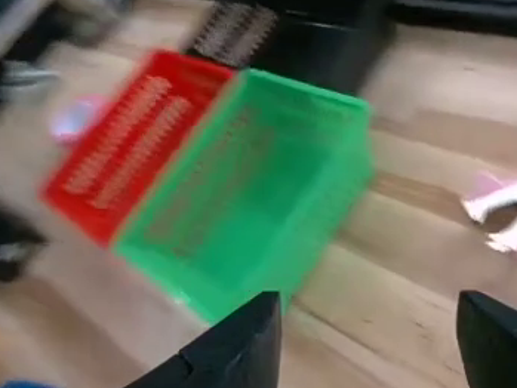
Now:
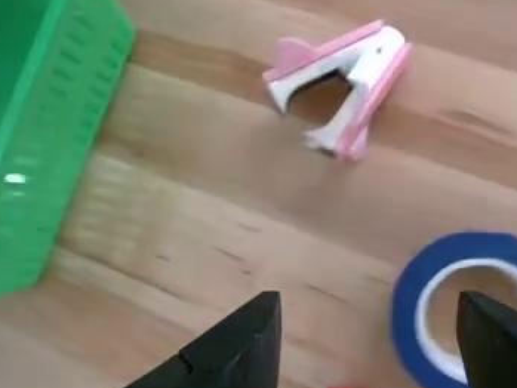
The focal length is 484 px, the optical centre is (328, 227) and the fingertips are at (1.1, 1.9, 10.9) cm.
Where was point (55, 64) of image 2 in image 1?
[334, 180]
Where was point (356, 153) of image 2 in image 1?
out of view
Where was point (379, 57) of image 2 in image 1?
out of view
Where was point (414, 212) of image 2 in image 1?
out of view
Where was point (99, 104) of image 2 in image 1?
[343, 211]
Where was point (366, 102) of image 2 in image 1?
out of view
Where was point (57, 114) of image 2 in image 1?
[323, 211]
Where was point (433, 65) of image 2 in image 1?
out of view
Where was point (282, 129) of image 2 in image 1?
[469, 239]
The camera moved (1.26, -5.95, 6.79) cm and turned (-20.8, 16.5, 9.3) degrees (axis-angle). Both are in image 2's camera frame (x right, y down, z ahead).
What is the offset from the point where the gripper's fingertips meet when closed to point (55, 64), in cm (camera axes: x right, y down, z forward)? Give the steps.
Match in image 1: (334, 180)
Lens distortion: small
With the camera's turn undone = (334, 180) rotated by (20.8, -16.5, -9.3) degrees = (157, -8)
Parallax in x = 157 - 55 = 102 px
Pixels from centre = 157 - 328 = -171 px
Depth = (focal length · move right - pixels from centre · move ahead) / parallax = (484 · 1.26 - (-171) · 6.79) / 102 = (609.84 - (-1161.09)) / 102 = 1770.93 / 102 = 17.4 cm
Right of the camera = (x - centre x) · depth / focal length = (55 - 328) · 17.4 / 484 = -9.8 cm
Down from the camera = (y - centre y) · depth / focal length = (64 - 227) · 17.4 / 484 = -5.9 cm
Offset = (right, down, depth) - fingertips = (-9.8, -5.9, 17.4) - (1.1, 1.9, 10.9) = (-10.9, -7.8, 6.5) cm
Between the fingers? no
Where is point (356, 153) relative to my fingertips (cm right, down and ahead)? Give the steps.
Match in image 1: out of view, so can't triangulate
Depth ≈ 18.7 cm
Right of the camera = (x - centre x) · depth / focal length = (356 - 328) · 18.7 / 484 = 1.1 cm
Down from the camera = (y - centre y) · depth / focal length = (153 - 227) · 18.7 / 484 = -2.9 cm
Offset = (right, down, depth) - fingertips = (1.1, -2.9, 18.7) - (1.1, 1.9, 10.9) = (0.0, -4.8, 7.8) cm
Between the fingers? no
